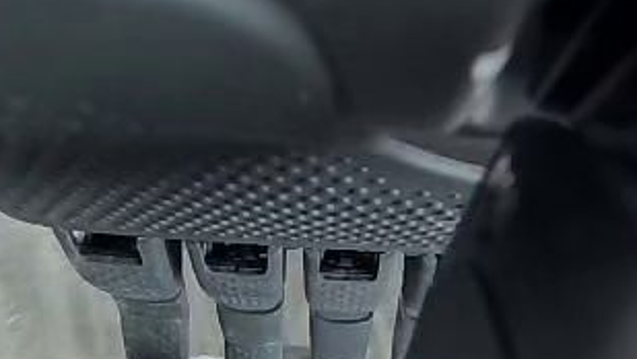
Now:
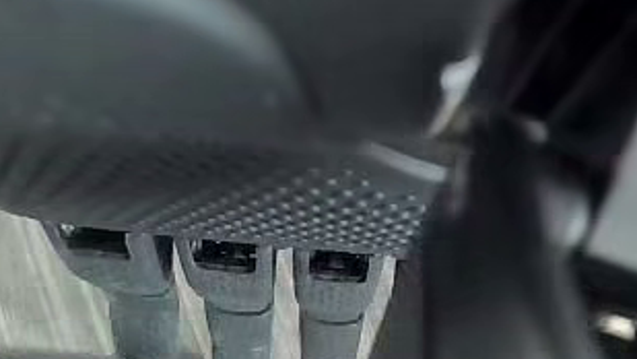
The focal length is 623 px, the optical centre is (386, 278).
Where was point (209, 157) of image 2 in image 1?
on the gripper
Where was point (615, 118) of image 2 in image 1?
on the gripper
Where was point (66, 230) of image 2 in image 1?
on the gripper
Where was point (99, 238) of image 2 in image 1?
on the gripper
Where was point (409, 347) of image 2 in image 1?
on the gripper
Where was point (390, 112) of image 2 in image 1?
on the gripper
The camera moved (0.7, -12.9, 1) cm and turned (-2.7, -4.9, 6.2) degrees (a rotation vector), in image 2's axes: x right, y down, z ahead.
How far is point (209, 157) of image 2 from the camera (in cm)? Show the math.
Match in image 1: it moves with the camera, so can't triangulate
Depth by eye ≈ 7.4 cm
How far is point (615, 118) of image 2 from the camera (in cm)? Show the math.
Match in image 1: it moves with the camera, so can't triangulate
Depth by eye ≈ 5.4 cm
